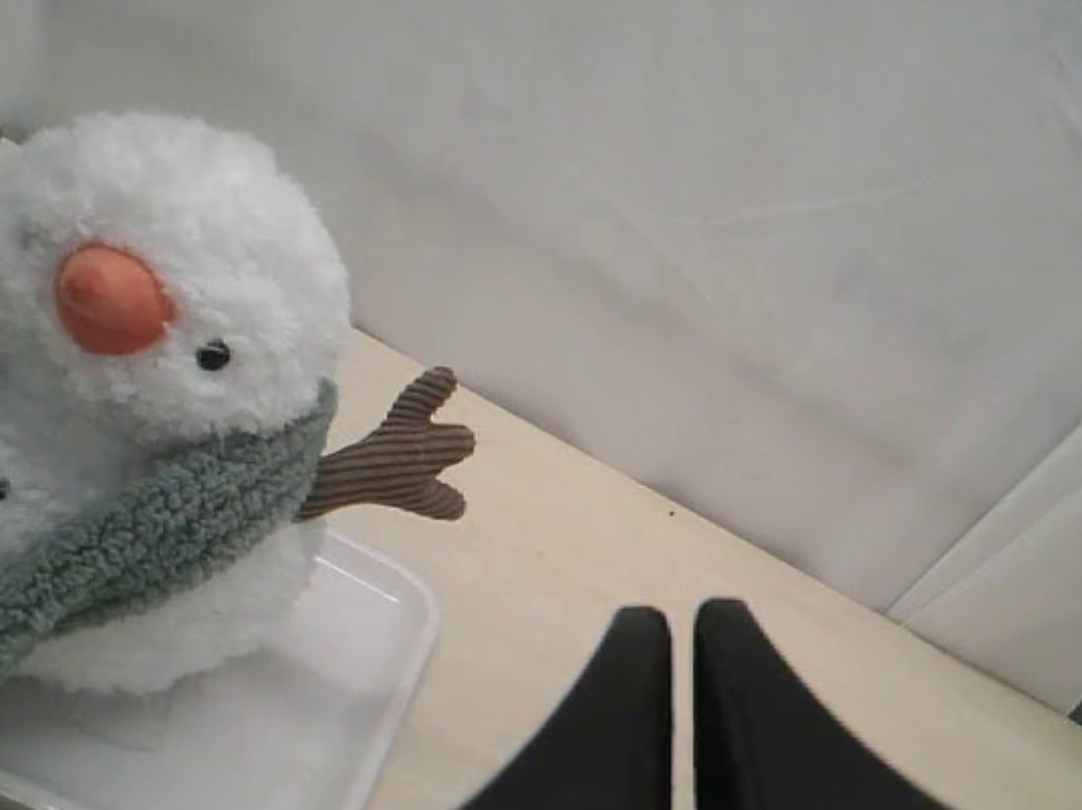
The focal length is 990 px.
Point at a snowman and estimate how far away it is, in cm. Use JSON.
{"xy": [176, 281], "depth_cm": 26.7}
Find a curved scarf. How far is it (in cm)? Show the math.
Pixel: (146, 545)
Edge pixels: (140, 477), (194, 583)
Span in pixels = √((194 − 140)² + (583 − 477)²) = 119 px
Physical span ≈ 3.4 cm
Depth = focal length × physical span / span in pixels = 990 × 3.4 / 119 = 28.3 cm
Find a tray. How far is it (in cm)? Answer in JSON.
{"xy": [230, 780], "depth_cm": 34.5}
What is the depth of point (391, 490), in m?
0.347
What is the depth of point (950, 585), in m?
0.780
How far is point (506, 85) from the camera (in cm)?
63.4
